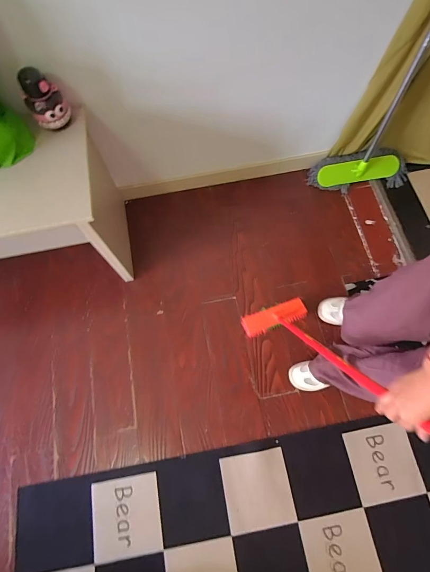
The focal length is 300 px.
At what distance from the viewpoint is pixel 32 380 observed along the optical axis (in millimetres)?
1139

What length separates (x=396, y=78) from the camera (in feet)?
3.305

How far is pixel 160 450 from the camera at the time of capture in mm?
1046

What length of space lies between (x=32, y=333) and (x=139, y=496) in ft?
2.459

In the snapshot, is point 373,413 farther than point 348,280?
No

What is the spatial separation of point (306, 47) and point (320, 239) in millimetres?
698

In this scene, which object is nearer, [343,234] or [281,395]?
[281,395]

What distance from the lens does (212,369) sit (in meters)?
1.136

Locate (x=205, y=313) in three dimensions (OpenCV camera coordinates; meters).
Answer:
(-0.040, 0.114, 1.211)

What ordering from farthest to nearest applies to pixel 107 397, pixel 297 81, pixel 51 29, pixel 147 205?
pixel 147 205, pixel 107 397, pixel 297 81, pixel 51 29

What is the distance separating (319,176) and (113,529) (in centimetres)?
159.0

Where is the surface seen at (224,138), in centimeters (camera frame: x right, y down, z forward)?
(4.0, -60.7, 121.6)

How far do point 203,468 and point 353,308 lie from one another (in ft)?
2.431

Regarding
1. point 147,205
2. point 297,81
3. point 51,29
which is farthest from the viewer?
point 147,205

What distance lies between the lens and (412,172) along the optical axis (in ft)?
4.635

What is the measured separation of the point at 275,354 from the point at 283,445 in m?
0.313

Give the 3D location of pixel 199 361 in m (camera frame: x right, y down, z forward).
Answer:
(-0.060, 0.292, 1.144)

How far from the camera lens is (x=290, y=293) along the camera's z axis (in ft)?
4.043

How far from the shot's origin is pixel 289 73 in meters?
0.939

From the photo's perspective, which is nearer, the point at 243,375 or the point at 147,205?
the point at 243,375

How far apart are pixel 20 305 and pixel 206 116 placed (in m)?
1.083

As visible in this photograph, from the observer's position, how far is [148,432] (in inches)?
42.34

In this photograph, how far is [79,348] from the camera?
1.168m
